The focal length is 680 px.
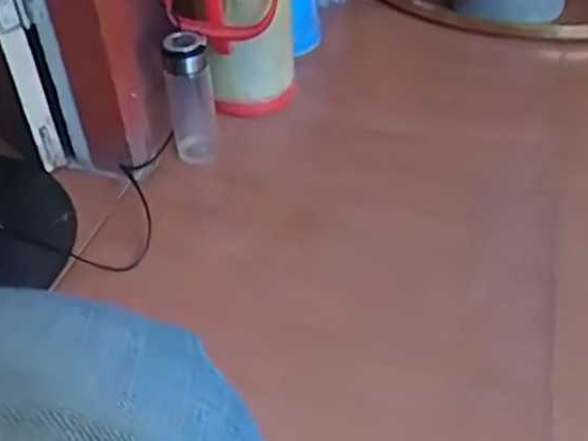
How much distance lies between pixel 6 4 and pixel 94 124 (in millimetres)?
199

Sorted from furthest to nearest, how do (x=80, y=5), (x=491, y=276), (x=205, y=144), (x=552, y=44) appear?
(x=552, y=44), (x=205, y=144), (x=491, y=276), (x=80, y=5)

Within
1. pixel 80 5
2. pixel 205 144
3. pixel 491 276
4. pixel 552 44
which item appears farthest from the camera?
pixel 552 44

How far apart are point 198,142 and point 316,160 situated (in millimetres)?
187

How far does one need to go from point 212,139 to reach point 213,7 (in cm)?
19.9

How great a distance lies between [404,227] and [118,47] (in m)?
0.468

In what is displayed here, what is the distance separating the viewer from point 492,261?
3.068ft

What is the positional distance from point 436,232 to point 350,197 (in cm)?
13.3

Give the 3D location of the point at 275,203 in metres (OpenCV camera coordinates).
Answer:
(-0.028, -0.025, 1.006)

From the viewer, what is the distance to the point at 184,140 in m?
1.015

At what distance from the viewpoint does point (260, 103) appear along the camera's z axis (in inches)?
41.92

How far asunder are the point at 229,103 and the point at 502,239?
18.27 inches

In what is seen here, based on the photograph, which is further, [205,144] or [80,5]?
[205,144]

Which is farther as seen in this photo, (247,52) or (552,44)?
(552,44)

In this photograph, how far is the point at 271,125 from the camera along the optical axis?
1.058 meters

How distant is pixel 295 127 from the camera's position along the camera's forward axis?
3.377 ft

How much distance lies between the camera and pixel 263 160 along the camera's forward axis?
39.99 inches

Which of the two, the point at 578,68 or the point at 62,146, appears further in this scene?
the point at 578,68

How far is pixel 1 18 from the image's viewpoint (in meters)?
0.837

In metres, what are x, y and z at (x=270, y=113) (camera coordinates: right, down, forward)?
(-0.038, -0.171, 1.077)

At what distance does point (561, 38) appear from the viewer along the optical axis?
47.26 inches

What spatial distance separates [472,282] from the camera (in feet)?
3.081

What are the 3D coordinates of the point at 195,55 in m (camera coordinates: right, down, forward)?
(-0.129, -0.216, 0.882)
